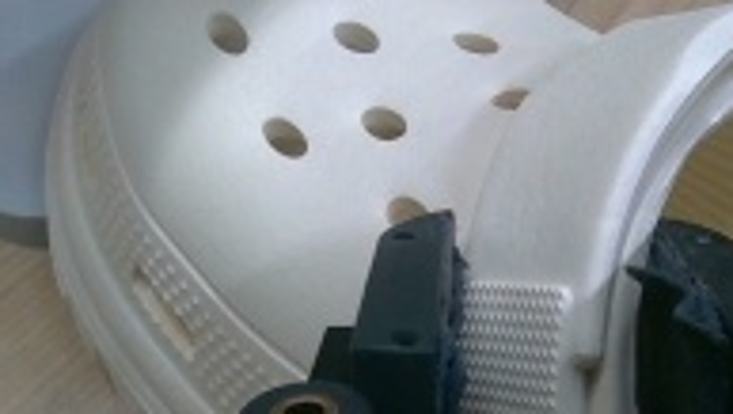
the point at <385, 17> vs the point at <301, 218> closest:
the point at <301, 218>
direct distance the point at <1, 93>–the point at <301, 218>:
4.7 inches
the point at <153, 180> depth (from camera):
5.0 inches
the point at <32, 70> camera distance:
8.4 inches
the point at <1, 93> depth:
8.1 inches
